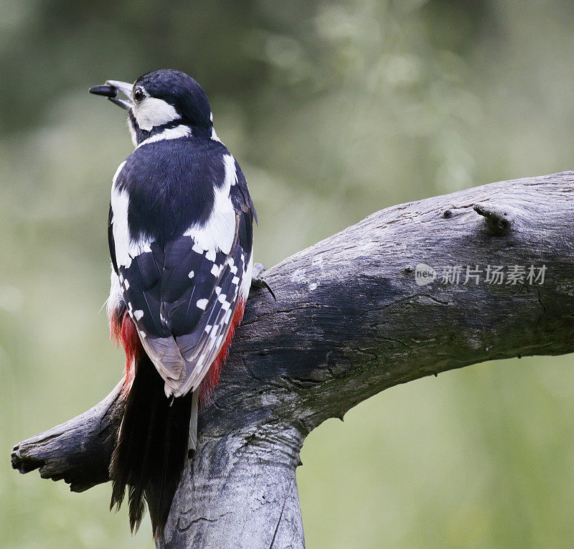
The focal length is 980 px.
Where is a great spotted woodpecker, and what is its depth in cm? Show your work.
Pixel: (172, 278)
Edges: (158, 537), (183, 74)
Apparent span = sqrt((183 - 158)^2 + (537 - 74)^2) = 464 px
True span ≈ 21.0 cm
Depth = focal length * true span / apparent span = 980 * 21.0 / 464 = 44.4 cm
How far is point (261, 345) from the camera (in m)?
0.47
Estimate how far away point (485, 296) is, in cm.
46.0
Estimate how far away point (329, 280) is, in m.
0.47
